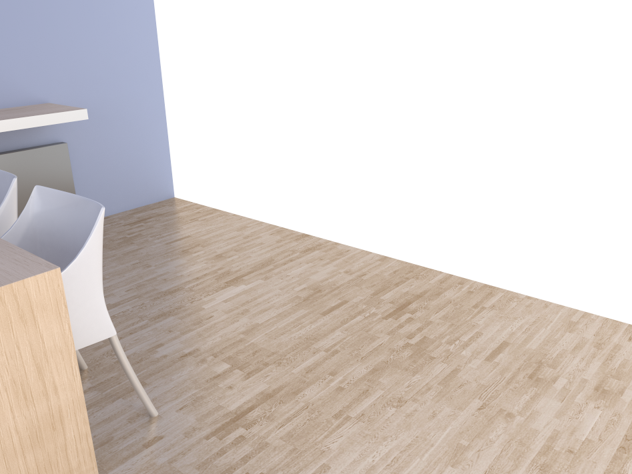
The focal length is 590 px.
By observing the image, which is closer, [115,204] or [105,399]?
[105,399]

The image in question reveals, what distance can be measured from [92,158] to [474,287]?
2.71 meters

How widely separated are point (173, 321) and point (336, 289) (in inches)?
33.2

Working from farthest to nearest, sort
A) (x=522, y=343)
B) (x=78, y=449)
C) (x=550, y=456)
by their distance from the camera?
(x=522, y=343) → (x=550, y=456) → (x=78, y=449)

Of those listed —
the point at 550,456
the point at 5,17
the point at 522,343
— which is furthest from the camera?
the point at 5,17

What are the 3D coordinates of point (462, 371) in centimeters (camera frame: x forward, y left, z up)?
(235, -58, -54)

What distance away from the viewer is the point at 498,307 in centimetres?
285

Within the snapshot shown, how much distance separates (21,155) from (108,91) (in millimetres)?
769

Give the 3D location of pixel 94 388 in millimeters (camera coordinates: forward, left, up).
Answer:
(2279, 857, -586)

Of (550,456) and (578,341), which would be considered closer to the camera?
(550,456)

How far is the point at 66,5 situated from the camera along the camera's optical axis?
375 cm

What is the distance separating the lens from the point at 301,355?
248 centimetres

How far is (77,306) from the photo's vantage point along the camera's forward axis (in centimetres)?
181

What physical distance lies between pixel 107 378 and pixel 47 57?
2.35 meters

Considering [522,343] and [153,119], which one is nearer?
[522,343]

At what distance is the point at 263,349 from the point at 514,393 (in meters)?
1.02

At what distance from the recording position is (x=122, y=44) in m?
4.09

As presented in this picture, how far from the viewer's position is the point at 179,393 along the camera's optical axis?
7.36ft

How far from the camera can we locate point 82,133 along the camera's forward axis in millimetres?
4005

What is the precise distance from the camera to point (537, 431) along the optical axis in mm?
2003

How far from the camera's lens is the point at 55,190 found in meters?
2.06

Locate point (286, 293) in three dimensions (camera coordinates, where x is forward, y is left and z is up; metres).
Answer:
(3.04, 0.15, -0.29)

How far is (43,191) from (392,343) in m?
1.51
